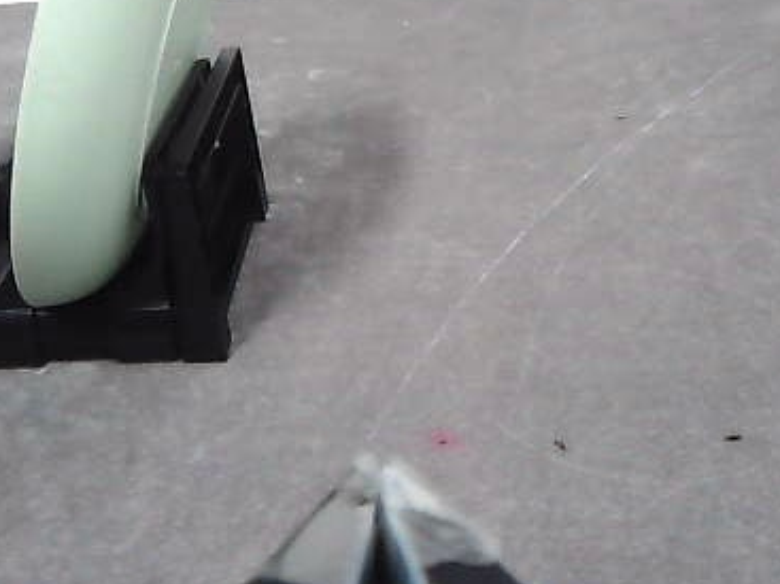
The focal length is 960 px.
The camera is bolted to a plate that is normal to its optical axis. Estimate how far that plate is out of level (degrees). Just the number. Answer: 56
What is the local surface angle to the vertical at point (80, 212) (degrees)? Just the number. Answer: 29
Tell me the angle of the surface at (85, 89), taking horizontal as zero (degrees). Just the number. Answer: 89
